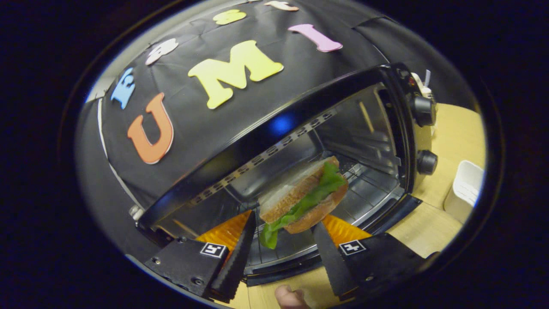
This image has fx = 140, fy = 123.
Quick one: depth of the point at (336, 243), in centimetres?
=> approx. 7.1 centimetres
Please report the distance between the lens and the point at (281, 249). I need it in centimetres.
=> approx. 13.4 centimetres
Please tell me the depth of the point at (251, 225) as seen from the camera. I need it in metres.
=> approx. 0.120 metres
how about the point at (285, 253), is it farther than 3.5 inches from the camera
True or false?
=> true
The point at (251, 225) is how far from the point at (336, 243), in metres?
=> approx. 0.083 metres
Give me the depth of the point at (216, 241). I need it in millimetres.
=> approx. 77 millimetres
